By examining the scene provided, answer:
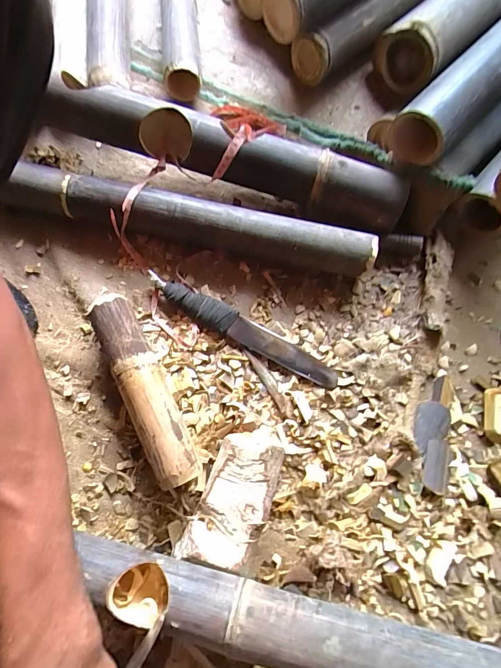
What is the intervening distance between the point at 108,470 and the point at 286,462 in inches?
8.57

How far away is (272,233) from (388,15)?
42.3 cm

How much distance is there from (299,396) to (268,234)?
215 mm

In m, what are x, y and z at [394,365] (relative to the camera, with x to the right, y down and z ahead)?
(0.188, 0.041, 0.494)

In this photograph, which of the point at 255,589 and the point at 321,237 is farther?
the point at 321,237

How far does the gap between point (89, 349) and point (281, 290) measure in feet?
0.895

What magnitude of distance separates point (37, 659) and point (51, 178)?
50.5 centimetres

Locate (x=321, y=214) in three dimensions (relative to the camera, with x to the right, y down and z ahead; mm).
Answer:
(101, -171, 534)

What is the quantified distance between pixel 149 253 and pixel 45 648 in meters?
0.431

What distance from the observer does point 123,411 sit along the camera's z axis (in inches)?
18.44

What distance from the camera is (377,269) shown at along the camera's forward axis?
538 millimetres

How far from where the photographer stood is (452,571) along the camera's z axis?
442 millimetres

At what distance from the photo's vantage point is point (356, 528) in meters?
0.444

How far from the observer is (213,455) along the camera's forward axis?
461mm

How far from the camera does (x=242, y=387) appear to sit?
19.34 inches

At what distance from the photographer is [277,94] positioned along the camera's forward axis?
61.8 centimetres

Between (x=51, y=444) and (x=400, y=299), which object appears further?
(x=400, y=299)

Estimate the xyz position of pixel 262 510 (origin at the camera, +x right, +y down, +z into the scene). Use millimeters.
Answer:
(12, 186, 397)

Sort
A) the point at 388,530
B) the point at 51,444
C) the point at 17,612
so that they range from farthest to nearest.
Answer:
the point at 388,530
the point at 51,444
the point at 17,612

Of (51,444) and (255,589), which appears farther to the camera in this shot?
(255,589)

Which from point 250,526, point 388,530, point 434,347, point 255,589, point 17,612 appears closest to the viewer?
point 17,612

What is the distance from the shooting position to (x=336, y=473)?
1.517 ft

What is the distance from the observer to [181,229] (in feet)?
1.652
